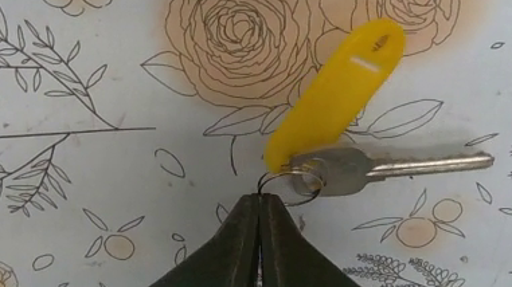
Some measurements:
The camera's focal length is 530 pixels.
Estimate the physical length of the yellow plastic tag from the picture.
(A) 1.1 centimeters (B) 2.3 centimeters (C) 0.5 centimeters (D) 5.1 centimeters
(D)

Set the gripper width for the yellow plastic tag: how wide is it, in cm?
1.5 centimeters.

